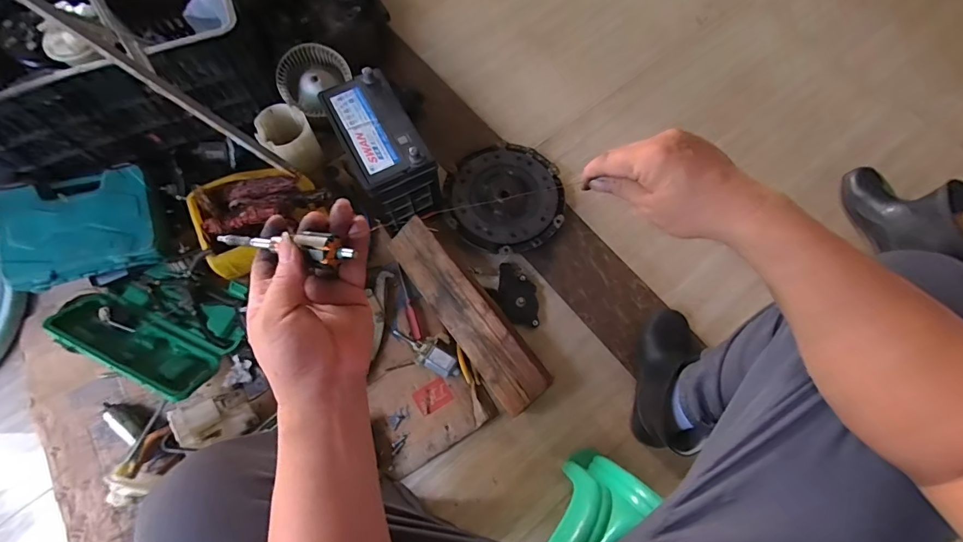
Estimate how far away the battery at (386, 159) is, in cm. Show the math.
Edge pixels: (346, 81), (420, 214)
Real size across the line of sight ~ 28.4 cm
Size in pixels = sqrt((420 - 346)**2 + (214 - 81)**2) = 152 px
Focal length ~ 430 px
Depth = focal length * real size / size in pixels = 430 * 28.4 / 152 = 80.3 cm
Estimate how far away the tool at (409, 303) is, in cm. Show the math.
Edge pixels: (399, 266), (418, 340)
Real size across the line of sight ~ 14.4 cm
Size in pixels = sqrt((418 - 399)**2 + (340 - 266)**2) = 76 px
Depth = focal length * real size / size in pixels = 430 * 14.4 / 76 = 81.5 cm
